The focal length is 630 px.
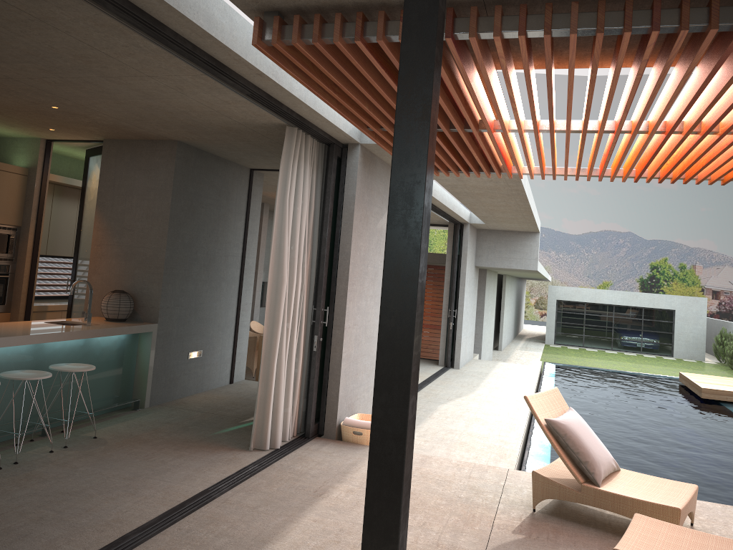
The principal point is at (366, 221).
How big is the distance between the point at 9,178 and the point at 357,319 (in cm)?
444

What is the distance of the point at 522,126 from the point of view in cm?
458

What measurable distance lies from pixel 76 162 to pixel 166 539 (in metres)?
6.90

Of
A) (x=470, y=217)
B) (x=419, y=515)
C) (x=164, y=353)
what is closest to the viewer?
(x=419, y=515)

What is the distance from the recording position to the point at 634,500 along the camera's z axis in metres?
4.29

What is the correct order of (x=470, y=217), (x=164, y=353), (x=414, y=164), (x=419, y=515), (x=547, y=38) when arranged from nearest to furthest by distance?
(x=414, y=164) → (x=547, y=38) → (x=419, y=515) → (x=164, y=353) → (x=470, y=217)

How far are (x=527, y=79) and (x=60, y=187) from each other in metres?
7.09

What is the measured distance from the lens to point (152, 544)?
3.65 metres

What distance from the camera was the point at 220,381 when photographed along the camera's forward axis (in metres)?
8.32

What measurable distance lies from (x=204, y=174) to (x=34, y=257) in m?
2.29

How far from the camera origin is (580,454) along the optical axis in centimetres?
462

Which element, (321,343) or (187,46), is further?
(321,343)

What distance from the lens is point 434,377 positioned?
12.4m

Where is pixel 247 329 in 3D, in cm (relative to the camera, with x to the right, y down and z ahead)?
(-169, 152, 895)

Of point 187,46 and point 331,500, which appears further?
point 331,500

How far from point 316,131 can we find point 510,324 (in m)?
23.9

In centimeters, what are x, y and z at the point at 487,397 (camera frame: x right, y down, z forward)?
(207, 302, 1086)

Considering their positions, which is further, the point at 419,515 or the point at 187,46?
the point at 419,515

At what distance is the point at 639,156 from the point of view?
5.13 meters

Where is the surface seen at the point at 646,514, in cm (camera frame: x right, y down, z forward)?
(188, 196, 424)

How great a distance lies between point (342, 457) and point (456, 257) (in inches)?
350

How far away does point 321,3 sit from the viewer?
3.15 metres

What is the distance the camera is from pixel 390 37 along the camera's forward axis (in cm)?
310
